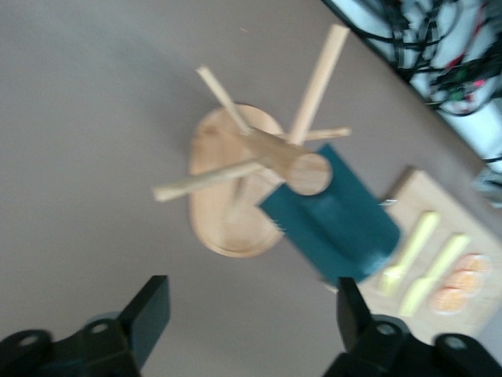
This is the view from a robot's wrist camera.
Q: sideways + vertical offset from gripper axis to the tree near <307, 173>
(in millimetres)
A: Right: 29 mm; up: 60 mm
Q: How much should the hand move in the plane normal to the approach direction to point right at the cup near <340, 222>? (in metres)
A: Right: 0.053 m; up: 0.028 m
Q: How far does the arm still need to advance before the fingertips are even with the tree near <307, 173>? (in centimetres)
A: 2.7 cm
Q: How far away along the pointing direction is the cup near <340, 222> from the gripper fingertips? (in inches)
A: 1.9 in
